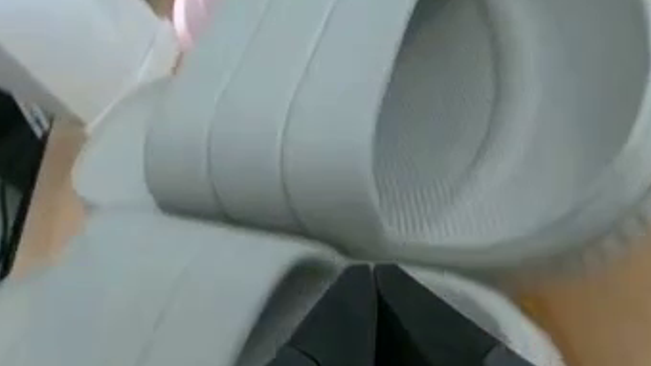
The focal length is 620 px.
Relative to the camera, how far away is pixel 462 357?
0.231ft

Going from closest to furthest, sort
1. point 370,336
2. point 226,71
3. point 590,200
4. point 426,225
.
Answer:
1. point 370,336
2. point 590,200
3. point 426,225
4. point 226,71

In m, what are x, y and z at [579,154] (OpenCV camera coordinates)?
(0.051, -0.006, 0.126)

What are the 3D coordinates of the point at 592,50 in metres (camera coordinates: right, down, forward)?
(0.057, -0.028, 0.133)

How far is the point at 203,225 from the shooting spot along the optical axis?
0.15 metres

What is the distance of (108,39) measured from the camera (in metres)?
0.47

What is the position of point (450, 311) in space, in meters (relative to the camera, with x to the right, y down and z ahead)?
(0.017, 0.017, 0.085)

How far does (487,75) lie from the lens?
0.509ft

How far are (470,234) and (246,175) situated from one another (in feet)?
0.18

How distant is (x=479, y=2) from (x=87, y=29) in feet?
1.21

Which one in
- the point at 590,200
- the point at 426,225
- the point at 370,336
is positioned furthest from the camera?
the point at 426,225

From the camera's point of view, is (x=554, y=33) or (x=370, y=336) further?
(x=554, y=33)

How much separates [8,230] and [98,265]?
467mm

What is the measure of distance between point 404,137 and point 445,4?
0.04 metres

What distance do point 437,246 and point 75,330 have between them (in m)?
0.09

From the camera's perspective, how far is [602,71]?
0.425ft

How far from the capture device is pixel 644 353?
16.7cm

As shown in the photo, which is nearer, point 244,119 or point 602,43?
point 602,43

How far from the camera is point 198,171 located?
16.4cm

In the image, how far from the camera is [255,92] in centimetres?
15.9

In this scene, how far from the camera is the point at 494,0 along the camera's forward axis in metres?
0.16

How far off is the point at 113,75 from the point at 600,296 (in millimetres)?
398

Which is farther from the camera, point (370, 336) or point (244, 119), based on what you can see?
point (244, 119)
